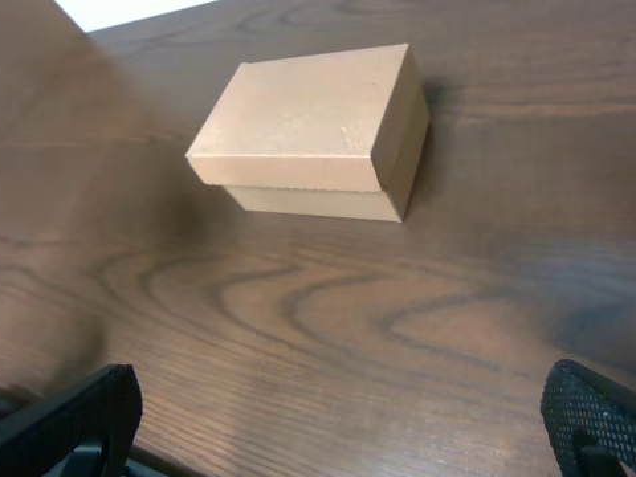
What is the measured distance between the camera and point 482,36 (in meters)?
0.489

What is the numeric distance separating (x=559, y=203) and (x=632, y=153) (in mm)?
74

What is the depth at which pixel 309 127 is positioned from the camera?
14.61 inches

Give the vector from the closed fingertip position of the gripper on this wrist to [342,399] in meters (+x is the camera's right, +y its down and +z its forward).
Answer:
(0.016, 0.097, 0.257)

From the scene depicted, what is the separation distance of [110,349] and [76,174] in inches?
14.11

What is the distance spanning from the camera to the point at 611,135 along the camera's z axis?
36.4cm

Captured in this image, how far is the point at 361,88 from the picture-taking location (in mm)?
373

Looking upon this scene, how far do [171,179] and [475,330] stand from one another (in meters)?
0.446

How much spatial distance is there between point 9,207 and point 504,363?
0.807 metres

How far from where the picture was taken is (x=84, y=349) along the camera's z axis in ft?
1.657

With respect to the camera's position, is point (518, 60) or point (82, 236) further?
point (82, 236)

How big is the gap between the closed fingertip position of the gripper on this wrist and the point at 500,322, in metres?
0.274

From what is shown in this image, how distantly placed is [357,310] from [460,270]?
9.7 centimetres

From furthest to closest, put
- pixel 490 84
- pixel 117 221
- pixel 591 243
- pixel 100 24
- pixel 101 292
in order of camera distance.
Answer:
pixel 100 24 → pixel 117 221 → pixel 101 292 → pixel 490 84 → pixel 591 243

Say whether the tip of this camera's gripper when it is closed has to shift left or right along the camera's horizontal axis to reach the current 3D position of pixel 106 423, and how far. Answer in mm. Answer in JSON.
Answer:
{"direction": "left", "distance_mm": 47}

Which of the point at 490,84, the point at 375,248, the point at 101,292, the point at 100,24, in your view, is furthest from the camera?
the point at 100,24

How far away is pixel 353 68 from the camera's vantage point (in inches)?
15.45

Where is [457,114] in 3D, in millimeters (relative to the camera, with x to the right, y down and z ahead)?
(148, -131, 447)

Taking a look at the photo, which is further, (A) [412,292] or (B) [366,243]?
(B) [366,243]

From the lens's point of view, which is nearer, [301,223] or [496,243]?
[496,243]

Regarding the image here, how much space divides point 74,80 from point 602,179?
0.975 meters

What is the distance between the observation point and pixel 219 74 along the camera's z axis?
2.245ft

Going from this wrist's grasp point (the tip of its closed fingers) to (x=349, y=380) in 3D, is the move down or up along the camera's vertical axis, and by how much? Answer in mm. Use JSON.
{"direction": "down", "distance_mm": 84}

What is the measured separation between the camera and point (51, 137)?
0.823 metres

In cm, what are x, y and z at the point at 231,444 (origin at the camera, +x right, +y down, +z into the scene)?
(-7.4, 17.7, 37.2)

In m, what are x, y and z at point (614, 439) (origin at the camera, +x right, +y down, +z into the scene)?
(0.050, 0.034, 0.070)

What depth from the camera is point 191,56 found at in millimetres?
752
